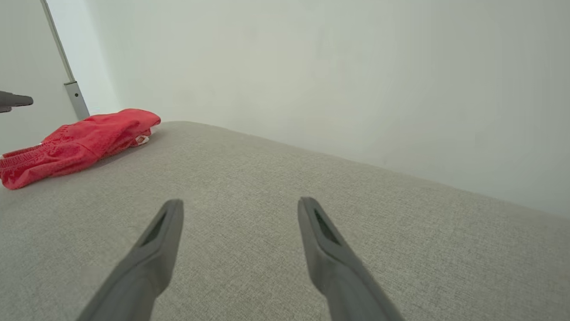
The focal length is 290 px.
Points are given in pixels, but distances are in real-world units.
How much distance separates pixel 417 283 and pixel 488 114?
0.336m

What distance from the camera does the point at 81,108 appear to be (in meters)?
1.035

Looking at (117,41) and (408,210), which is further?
(117,41)

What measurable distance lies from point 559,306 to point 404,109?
359 mm

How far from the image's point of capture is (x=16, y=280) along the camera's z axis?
20.9 centimetres

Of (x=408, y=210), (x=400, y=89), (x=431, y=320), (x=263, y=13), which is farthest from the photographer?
(x=263, y=13)

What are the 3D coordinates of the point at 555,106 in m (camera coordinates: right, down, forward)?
(0.328, -0.064, 0.389)

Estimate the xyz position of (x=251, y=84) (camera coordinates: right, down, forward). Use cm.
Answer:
(-7.6, -16.7, 65.9)

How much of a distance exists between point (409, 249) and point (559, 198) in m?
0.330

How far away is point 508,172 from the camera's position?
0.439 m

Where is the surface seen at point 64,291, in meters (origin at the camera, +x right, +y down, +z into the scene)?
(-0.171, 0.101, 0.194)

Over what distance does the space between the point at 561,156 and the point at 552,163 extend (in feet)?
0.040

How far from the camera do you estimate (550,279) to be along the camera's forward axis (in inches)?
7.74

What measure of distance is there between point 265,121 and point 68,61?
826 mm

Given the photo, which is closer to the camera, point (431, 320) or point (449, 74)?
point (431, 320)

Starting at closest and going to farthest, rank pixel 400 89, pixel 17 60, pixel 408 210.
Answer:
1. pixel 408 210
2. pixel 400 89
3. pixel 17 60

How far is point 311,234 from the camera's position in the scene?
3.64 inches

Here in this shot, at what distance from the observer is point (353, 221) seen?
9.96 inches

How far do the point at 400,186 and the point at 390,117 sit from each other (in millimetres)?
227

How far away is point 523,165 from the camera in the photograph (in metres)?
0.425

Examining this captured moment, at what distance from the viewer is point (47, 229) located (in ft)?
0.862

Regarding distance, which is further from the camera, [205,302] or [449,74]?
[449,74]

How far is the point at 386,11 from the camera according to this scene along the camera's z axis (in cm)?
46.5
